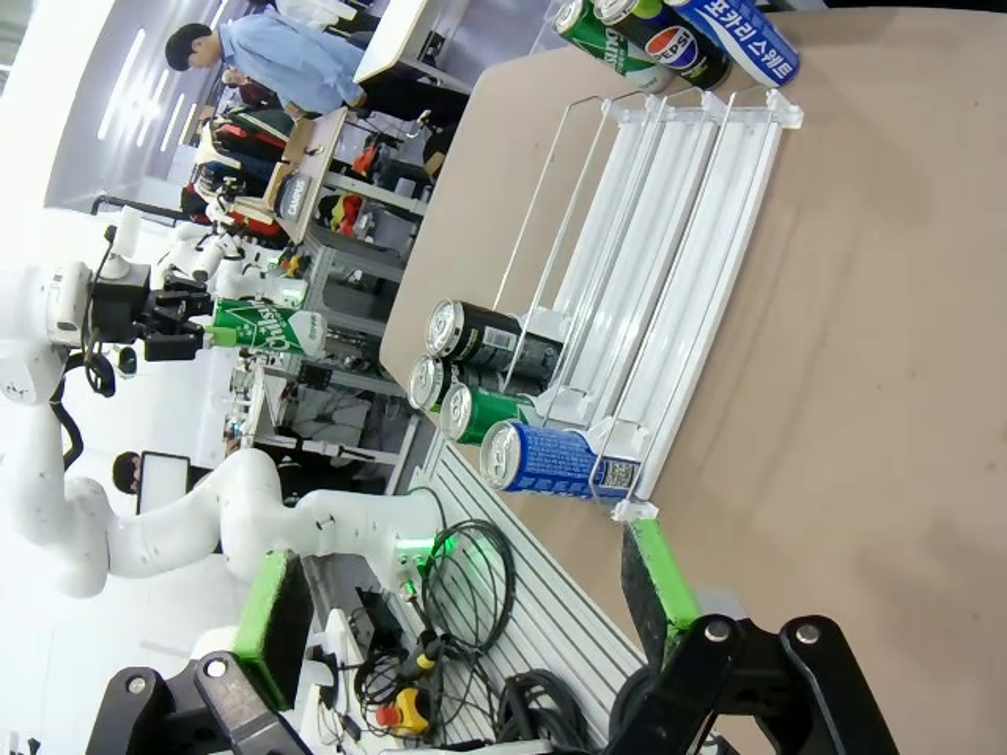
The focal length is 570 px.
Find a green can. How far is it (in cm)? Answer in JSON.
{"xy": [243, 323], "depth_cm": 58.1}
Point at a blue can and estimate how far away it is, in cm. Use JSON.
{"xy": [523, 456], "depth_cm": 40.6}
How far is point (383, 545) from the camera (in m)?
0.973
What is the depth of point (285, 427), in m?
3.262
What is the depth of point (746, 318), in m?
0.426
